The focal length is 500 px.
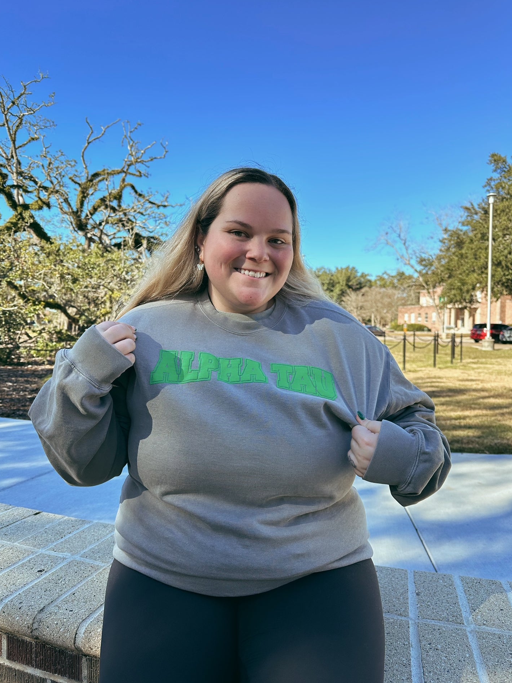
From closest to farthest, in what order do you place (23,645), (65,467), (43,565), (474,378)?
(65,467)
(23,645)
(43,565)
(474,378)

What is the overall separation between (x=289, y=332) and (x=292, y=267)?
344mm

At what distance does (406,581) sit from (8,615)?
4.95 feet

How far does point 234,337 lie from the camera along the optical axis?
61.5 inches

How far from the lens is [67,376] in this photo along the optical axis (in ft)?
4.48

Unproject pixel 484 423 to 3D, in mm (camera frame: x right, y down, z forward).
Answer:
(2863, 1032, 6282)

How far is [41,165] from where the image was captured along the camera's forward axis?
11.2m

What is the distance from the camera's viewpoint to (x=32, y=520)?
2.59 m

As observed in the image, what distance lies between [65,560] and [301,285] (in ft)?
4.99

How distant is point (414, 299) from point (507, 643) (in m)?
66.6

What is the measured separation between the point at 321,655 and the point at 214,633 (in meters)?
0.27

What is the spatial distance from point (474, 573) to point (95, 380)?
2290 millimetres

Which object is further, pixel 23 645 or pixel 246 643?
pixel 23 645

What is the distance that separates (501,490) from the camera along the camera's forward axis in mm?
3812

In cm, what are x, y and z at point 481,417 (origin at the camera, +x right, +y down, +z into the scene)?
(300, 102, 668)

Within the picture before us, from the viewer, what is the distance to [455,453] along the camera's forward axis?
190 inches

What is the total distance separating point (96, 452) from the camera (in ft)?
4.78

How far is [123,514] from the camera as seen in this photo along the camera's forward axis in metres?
1.49

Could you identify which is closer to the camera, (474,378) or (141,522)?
(141,522)

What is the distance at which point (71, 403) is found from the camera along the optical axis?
1.36 m

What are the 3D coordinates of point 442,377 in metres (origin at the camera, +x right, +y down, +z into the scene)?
(4.15, 0.81, 11.18)

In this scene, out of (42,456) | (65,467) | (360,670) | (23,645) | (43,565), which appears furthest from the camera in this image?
(42,456)
